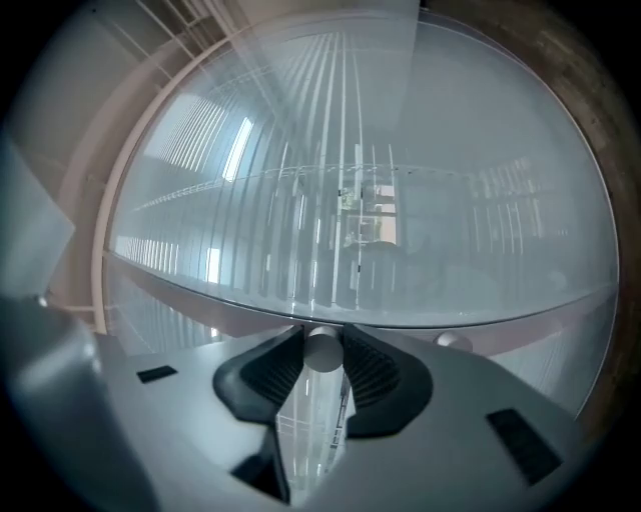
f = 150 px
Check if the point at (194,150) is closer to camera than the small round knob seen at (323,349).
no
